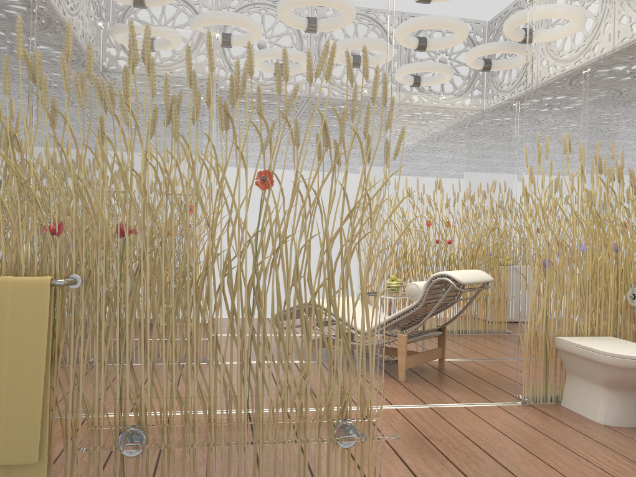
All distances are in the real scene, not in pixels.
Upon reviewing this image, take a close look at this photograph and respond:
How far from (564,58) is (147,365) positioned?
10.2 feet

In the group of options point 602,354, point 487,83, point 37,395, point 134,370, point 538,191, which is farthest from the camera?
point 487,83

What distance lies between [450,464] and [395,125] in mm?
4084

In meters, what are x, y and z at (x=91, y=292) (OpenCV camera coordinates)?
(-0.75, 0.18, 1.82)

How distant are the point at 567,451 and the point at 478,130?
13.4 feet

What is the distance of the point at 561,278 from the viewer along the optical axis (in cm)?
351

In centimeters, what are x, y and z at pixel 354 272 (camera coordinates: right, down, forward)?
(13, 12, 198)

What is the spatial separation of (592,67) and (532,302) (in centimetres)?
156

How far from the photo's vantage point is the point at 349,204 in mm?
1974

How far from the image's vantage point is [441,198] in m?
6.01

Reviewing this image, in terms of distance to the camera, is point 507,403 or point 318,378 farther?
point 507,403

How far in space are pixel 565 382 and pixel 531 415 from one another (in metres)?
0.41

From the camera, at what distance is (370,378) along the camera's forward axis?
1992 mm

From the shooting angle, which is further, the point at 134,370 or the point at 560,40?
the point at 560,40

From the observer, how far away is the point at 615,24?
3.57 m

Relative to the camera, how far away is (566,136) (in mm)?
3511

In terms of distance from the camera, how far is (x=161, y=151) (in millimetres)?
1858

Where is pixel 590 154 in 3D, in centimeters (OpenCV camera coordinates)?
(174, -54, 354)

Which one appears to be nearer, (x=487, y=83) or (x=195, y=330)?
(x=195, y=330)

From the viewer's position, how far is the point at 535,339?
348 cm

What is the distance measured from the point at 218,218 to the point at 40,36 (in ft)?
2.69

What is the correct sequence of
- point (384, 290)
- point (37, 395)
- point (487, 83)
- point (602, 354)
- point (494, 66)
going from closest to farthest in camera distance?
point (37, 395) < point (384, 290) < point (602, 354) < point (494, 66) < point (487, 83)

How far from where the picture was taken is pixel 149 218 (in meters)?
1.85
